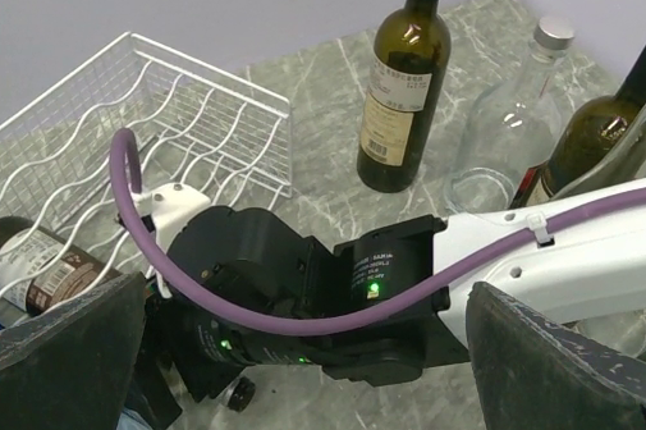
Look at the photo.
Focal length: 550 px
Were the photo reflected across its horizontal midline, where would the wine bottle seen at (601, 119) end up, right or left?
Right
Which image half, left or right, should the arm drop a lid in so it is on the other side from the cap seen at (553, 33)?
Left
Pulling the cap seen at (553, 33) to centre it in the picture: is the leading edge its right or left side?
Left
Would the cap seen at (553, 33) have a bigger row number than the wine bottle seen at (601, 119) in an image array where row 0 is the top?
No
